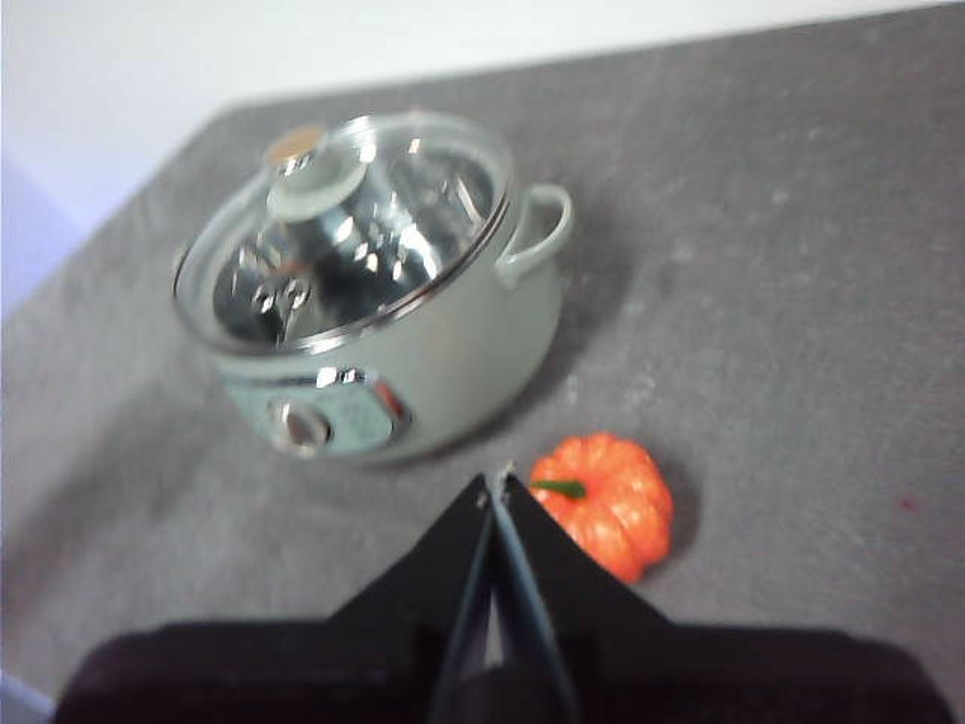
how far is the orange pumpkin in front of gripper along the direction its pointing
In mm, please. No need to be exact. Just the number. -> 194
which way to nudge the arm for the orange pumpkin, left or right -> right
